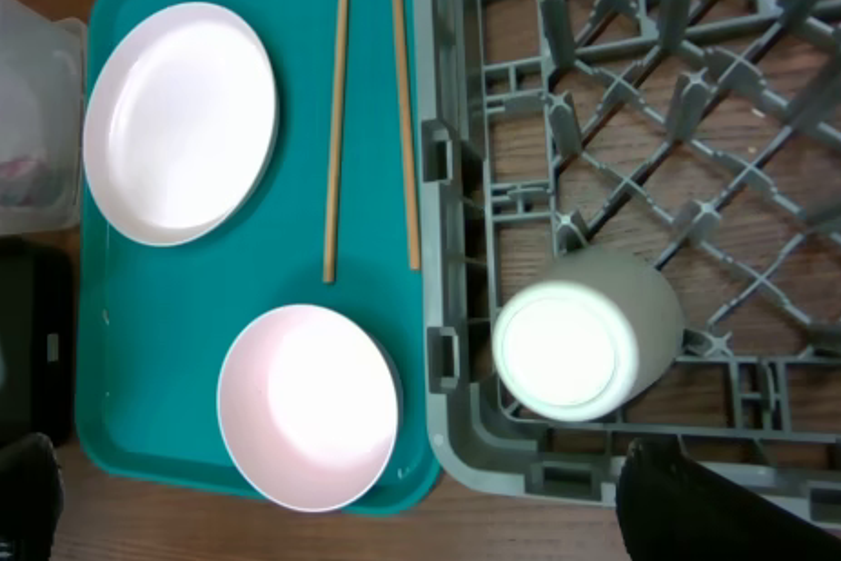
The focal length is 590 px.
(1) Give me the width of the white cup located at column 589, row 329, please. Answer in centimetres. Digits only.
Solution: 5.3
(2) Find the depth of the white cup located at column 589, row 329. Answer in centimetres. Digits only.
Solution: 22.2
